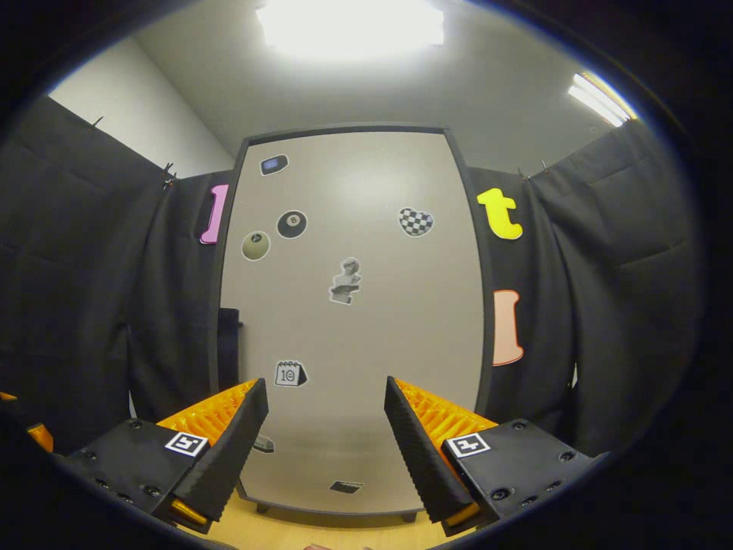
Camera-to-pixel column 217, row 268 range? Roughly 28.7 cm
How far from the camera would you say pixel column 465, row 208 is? Roughly 30.8 cm
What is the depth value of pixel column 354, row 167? Roughly 33.2 cm
